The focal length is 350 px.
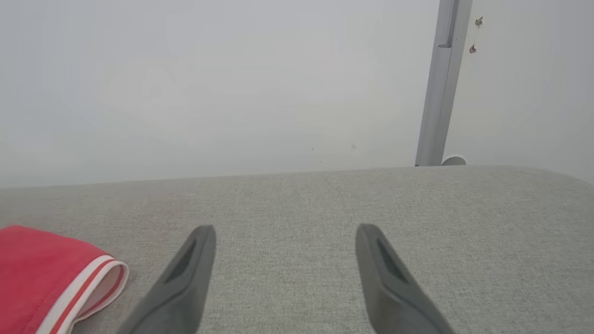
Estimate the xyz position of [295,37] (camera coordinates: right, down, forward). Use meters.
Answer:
(-0.002, -0.172, 0.469)

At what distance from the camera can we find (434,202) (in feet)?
1.04

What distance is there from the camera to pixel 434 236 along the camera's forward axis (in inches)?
10.72

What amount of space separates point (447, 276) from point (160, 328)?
0.21 meters

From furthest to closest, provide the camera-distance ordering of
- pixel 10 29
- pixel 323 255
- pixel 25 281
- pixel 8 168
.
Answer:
1. pixel 8 168
2. pixel 10 29
3. pixel 323 255
4. pixel 25 281

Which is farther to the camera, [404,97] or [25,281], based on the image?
[404,97]

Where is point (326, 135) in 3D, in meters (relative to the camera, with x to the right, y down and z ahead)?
(0.044, -0.047, 0.534)

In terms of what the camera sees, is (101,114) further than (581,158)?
No

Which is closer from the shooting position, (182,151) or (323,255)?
(323,255)

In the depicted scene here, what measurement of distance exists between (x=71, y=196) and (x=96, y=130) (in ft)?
0.58

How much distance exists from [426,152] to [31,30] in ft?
2.01

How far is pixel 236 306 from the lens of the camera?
0.22 metres

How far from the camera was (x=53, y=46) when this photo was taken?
17.44 inches

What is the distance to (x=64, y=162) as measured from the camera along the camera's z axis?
1.702 feet

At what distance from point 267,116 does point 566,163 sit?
0.57 metres

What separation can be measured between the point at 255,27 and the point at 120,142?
0.867ft

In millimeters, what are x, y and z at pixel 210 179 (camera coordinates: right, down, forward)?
(-93, 14, 373)

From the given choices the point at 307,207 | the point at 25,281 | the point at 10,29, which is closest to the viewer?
the point at 25,281

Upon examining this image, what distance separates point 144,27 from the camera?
1.456ft

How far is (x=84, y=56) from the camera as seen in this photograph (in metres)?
0.45

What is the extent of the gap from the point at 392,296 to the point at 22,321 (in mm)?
197

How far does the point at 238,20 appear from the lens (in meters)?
0.45

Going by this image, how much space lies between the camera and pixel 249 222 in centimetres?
29.3
